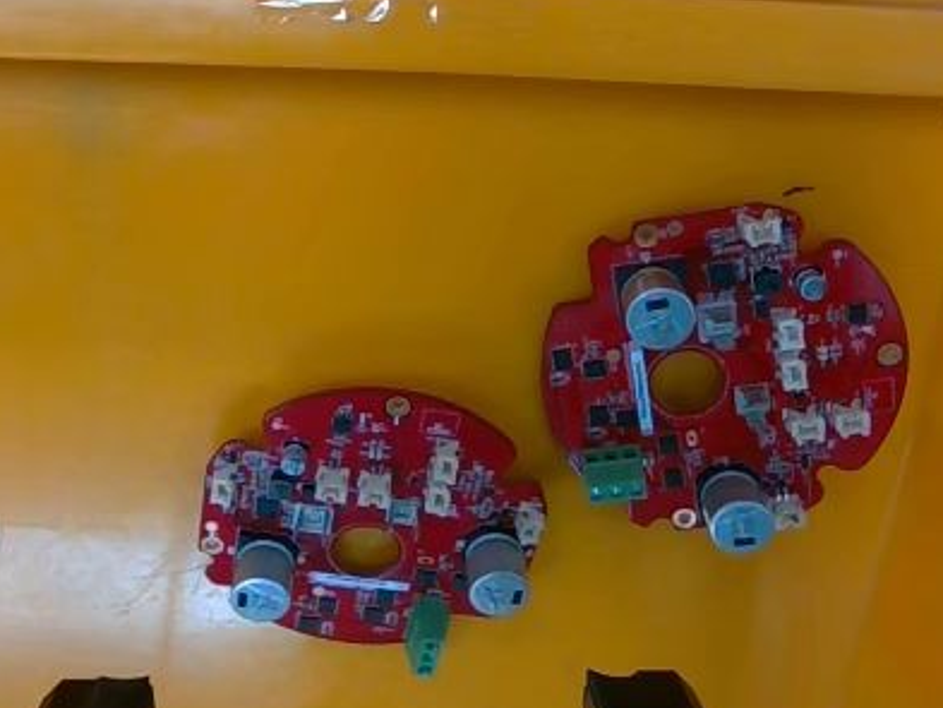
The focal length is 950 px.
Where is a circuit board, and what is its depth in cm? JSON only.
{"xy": [800, 366], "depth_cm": 23.4}
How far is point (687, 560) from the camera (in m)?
0.273
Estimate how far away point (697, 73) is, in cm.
16.3
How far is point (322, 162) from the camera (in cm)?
23.2
